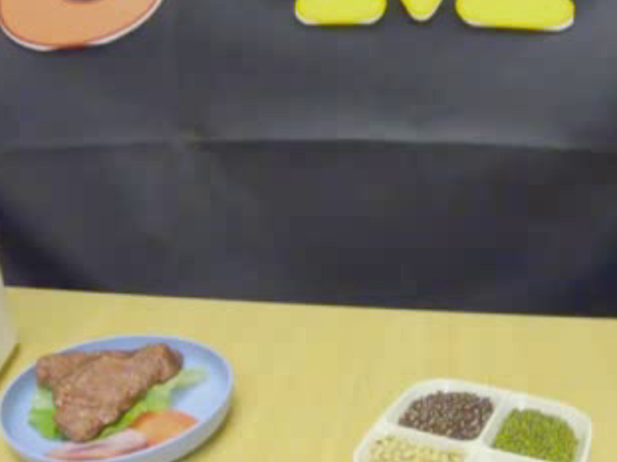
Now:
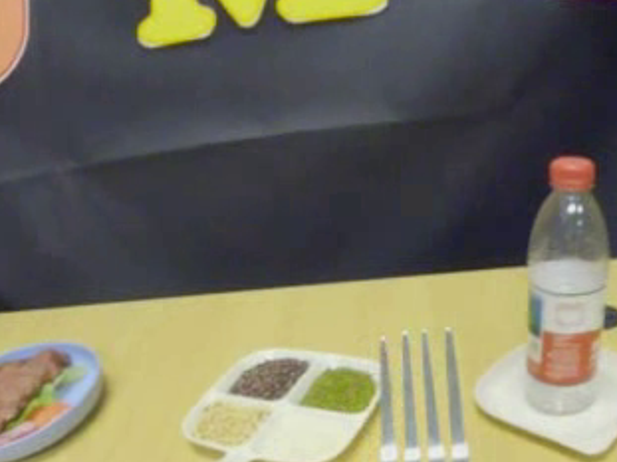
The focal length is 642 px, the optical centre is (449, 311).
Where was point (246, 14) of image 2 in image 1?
[421, 6]
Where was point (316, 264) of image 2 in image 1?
[450, 290]
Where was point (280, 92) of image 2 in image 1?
[442, 96]
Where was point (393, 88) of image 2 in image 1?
[564, 112]
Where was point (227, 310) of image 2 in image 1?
[368, 327]
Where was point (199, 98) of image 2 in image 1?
[351, 88]
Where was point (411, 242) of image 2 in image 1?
[556, 279]
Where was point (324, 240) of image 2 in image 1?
[464, 265]
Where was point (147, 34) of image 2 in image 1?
[306, 9]
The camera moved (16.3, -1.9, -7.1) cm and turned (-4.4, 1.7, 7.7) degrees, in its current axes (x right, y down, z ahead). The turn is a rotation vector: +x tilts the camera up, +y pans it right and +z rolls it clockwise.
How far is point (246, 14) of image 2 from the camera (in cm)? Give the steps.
Match in image 1: (421, 6)
Lens distortion: too large to triangulate
Depth by eye ≈ 76.3 cm
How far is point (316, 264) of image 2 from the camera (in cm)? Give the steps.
Match in image 1: (450, 290)
Lens distortion: too large to triangulate
Depth by eye ≈ 93.1 cm
